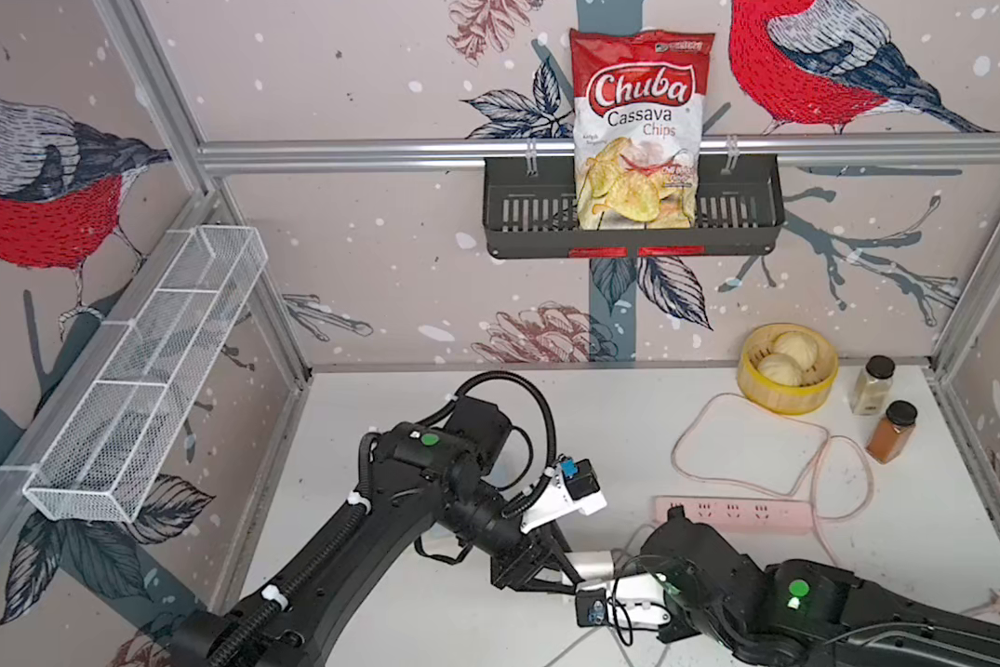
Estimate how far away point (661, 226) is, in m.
0.890
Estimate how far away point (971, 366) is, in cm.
123.9
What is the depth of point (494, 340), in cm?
124.3
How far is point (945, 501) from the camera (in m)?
1.055
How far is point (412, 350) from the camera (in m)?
1.255
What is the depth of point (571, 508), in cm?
68.6
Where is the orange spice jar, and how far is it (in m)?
(887, 440), 1.060 m
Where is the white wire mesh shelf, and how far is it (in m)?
(105, 449), 0.721 m
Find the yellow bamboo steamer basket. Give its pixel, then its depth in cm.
(788, 369), 112.8 cm
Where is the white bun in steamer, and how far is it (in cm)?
(793, 353), 117.3 cm
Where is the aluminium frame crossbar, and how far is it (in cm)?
(869, 153), 94.4 cm
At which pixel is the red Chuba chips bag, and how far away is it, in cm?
(638, 96), 86.3 cm
